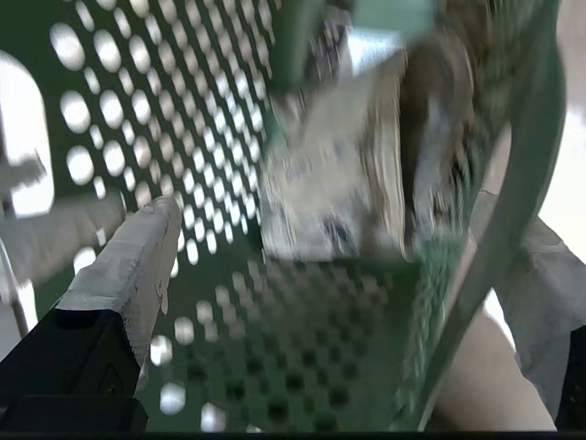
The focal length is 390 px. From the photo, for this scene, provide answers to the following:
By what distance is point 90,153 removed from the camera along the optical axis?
0.849 feet

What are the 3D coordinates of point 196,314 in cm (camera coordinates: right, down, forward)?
(-9.2, 8.9, 37.4)

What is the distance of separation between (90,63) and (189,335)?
230 millimetres

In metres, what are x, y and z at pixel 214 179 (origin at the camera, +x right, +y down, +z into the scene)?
(-0.077, -0.039, 0.383)

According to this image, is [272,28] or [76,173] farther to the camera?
[272,28]

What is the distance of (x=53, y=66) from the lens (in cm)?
22.9

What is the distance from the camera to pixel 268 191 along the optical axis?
43.4cm

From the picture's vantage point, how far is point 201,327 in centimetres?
36.2

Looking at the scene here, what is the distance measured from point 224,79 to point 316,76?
4.18 inches

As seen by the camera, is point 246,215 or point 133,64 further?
point 246,215

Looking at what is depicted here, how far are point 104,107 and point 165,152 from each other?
62mm

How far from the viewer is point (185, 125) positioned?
1.104 feet

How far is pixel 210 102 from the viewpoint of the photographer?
0.356 m

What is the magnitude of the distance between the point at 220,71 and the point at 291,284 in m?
0.224

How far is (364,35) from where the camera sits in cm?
39.1

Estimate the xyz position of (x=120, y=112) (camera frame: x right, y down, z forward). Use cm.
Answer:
(-12.2, -7.5, 27.8)

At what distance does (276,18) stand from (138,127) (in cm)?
19.7

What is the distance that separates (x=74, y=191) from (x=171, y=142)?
0.317ft

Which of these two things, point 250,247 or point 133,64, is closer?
point 133,64

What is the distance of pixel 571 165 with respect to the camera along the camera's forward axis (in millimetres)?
397

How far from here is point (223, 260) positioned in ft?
1.381
